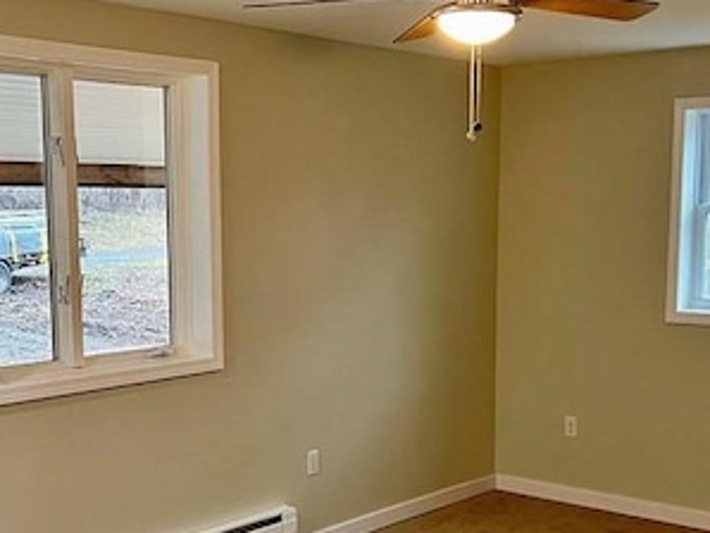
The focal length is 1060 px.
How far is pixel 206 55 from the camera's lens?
4200mm

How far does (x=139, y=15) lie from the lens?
396 cm

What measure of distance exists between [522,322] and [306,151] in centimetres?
178

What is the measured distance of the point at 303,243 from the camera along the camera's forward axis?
466cm

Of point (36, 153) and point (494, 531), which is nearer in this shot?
point (36, 153)

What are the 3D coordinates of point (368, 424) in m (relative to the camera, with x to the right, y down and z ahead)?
(0.06, 0.76, 5.04)

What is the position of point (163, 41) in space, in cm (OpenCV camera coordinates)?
(-72, -84, 404)

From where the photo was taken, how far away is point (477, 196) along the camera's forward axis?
5.64m

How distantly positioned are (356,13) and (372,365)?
1745mm

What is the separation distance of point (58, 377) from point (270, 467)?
1.16 m

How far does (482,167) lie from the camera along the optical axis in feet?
18.6

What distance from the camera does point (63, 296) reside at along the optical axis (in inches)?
152

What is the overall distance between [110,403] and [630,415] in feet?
9.04

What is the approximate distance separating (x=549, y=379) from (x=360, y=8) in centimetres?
254

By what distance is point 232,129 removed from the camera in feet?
14.2

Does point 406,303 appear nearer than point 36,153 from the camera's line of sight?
No

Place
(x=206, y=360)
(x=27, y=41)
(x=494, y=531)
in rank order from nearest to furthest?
1. (x=27, y=41)
2. (x=206, y=360)
3. (x=494, y=531)

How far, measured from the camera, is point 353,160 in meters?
4.87

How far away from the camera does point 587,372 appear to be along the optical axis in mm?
5545

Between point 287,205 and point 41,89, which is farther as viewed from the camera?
point 287,205

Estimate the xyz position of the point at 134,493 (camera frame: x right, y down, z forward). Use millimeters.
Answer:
(-853, 880, 4019)

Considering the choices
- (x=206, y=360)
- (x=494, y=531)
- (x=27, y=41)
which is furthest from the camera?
(x=494, y=531)

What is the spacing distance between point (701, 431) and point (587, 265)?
1.01 metres
